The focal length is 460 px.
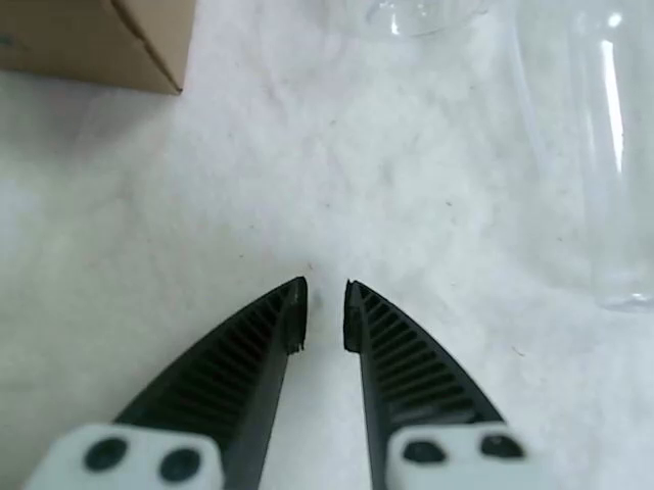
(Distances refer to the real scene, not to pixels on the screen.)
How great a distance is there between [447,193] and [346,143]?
47mm

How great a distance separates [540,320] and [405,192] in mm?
77

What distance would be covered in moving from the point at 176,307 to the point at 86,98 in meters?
0.09

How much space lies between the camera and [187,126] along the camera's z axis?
18.5 cm

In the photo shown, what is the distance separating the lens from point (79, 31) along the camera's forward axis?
0.13 m

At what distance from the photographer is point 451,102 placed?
0.20m

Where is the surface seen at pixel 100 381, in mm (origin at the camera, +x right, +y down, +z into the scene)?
(-83, 53, 175)

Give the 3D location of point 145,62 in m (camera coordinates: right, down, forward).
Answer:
(-0.056, -0.057, 0.150)

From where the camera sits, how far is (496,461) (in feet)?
0.24

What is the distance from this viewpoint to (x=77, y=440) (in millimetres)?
76

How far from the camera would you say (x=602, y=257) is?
0.20 metres

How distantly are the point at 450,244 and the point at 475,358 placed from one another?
0.158ft

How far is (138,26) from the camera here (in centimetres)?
12.9

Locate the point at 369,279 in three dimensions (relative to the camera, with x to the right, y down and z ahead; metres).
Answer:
(0.020, 0.016, 0.188)

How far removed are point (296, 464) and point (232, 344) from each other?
0.307 ft

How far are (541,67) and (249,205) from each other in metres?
0.14

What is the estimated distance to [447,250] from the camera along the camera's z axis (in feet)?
0.63

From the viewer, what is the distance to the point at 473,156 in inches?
7.75
